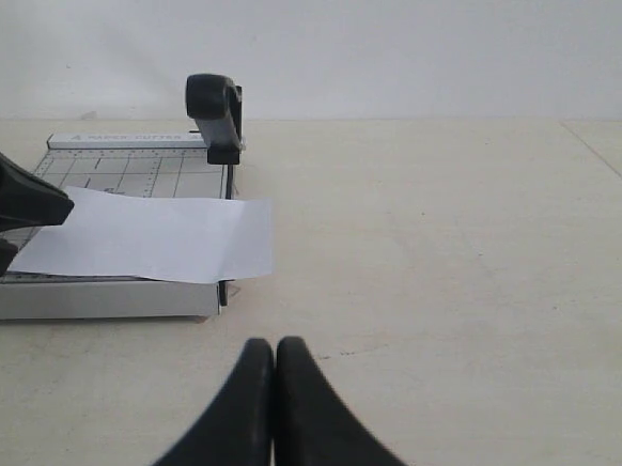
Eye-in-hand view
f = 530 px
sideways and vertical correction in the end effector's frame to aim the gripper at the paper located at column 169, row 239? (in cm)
It's 7.6 centimeters to the left and 6.8 centimeters down in the gripper's frame.

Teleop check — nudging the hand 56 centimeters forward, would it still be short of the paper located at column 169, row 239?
No.

